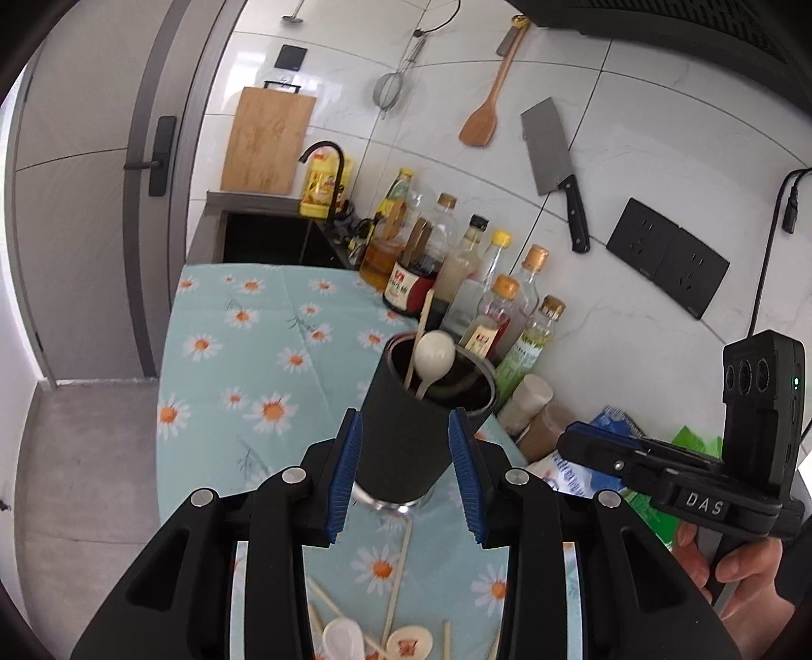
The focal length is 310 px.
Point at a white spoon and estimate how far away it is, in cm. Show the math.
Location: (435, 351)
Opposite edges: (414, 365), (452, 363)
Size in the image = √((452 - 414)² + (365 - 363)²) = 38 px
Actual size ≈ 3.6 cm
Distance from the camera = focal length · actual size / size in the image = 310 · 3.6 / 38 = 29.4 cm
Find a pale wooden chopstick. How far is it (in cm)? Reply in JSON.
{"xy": [311, 583], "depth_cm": 21.0}
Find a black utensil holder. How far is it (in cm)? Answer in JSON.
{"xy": [404, 455], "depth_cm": 25.2}
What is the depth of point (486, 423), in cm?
46.6
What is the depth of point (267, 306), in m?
0.516
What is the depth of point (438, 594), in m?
0.235
